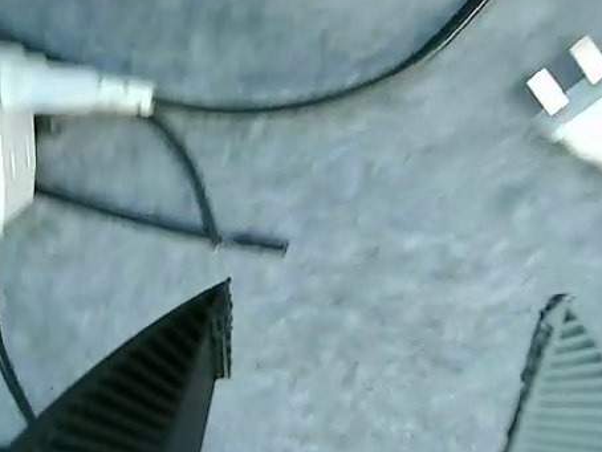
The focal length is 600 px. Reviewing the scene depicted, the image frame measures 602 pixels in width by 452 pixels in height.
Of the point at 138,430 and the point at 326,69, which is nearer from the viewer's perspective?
the point at 138,430

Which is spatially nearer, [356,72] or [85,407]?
[85,407]

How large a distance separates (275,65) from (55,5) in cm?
7.5

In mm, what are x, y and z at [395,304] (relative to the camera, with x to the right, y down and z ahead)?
(37, 30, 235)

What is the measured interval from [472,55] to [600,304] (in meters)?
0.108

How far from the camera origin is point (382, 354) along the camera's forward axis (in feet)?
0.799

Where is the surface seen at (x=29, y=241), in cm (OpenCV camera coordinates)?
(-10.4, 0.6, 22.4)

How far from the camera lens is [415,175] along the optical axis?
0.217 m

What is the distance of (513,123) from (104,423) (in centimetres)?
17.2

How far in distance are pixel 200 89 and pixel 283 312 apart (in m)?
0.091

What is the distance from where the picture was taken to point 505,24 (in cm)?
20.0

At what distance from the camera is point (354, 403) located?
252mm

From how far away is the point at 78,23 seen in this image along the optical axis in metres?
0.195

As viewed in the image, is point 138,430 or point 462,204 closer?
point 138,430

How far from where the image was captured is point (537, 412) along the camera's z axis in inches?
3.66

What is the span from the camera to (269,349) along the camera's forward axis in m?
0.242

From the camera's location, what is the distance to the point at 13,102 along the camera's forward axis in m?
0.185

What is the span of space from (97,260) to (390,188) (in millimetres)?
114

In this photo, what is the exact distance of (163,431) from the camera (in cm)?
9.3

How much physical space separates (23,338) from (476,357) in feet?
0.597

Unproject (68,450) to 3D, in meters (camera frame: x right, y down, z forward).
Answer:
(-0.033, 0.032, 0.085)
